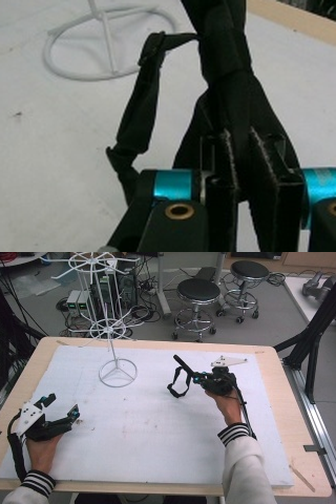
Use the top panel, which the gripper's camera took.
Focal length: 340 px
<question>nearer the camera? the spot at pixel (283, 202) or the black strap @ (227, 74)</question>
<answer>the spot at pixel (283, 202)</answer>
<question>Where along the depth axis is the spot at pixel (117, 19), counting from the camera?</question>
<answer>40.0 cm</answer>
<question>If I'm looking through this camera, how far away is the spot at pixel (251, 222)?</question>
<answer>19.0 cm</answer>
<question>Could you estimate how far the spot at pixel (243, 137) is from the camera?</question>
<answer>10.4 cm</answer>
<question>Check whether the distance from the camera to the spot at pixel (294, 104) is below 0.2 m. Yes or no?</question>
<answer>no</answer>
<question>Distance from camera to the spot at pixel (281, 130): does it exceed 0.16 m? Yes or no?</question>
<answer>no</answer>
